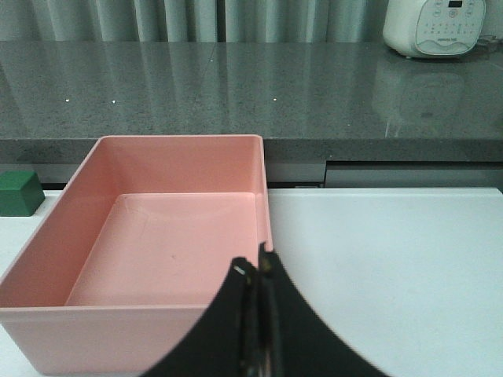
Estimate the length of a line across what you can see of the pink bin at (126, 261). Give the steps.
Real size ≈ 36.7 cm
Edge pixels: (25, 354), (244, 135)
Size in pixels = √((244 - 25)² + (354 - 135)²) = 310 px
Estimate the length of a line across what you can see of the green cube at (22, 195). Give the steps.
Real size ≈ 6.6 cm
Edge pixels: (22, 171), (22, 215)
Size in pixels = 215 - 171 = 44 px
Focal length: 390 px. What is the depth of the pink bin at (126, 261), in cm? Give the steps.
Depth = focal length × real size / size in pixels = 390 × 36.7 / 310 = 46.2 cm
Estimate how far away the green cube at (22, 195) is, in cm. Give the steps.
Depth = focal length × real size / size in pixels = 390 × 6.6 / 44 = 58.5 cm
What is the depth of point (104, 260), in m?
0.494
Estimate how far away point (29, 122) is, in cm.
63.1
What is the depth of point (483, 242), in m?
0.528
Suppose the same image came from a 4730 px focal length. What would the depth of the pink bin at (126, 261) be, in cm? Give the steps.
Depth = focal length × real size / size in pixels = 4730 × 36.7 / 310 = 560.0 cm
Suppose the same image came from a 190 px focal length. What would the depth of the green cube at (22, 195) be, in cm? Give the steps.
Depth = focal length × real size / size in pixels = 190 × 6.6 / 44 = 28.5 cm
